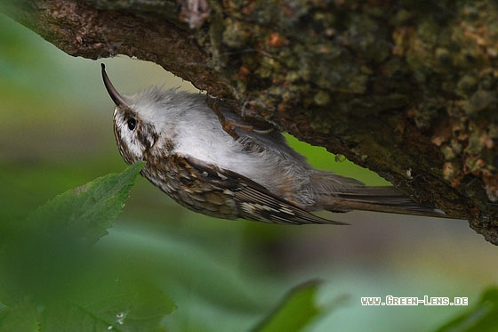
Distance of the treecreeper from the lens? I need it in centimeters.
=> 31.4
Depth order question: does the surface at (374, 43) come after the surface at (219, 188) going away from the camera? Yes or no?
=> no
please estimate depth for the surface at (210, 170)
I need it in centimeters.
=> 31.0
